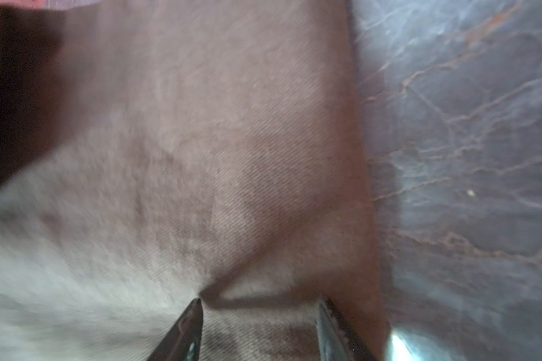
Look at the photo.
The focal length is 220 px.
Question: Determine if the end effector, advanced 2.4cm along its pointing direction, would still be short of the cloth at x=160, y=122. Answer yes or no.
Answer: yes

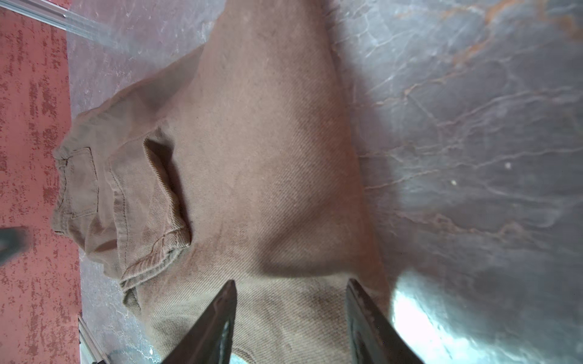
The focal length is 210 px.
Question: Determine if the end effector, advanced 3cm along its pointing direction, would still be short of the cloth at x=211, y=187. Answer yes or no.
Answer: yes

